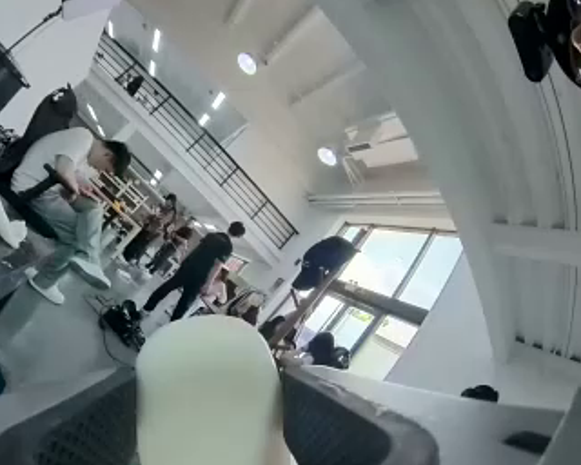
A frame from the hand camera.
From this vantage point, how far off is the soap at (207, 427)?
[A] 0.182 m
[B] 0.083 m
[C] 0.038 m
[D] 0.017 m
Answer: [B]
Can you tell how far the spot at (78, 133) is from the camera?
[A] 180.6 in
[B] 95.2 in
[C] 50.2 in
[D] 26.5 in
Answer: [C]
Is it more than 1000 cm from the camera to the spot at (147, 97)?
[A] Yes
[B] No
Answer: [B]
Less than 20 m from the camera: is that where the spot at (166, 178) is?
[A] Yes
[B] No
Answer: [A]
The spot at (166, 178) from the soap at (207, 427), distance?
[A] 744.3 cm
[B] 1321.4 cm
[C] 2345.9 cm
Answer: [A]
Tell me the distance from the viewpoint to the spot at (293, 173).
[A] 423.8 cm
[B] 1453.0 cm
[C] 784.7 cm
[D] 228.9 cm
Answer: [C]
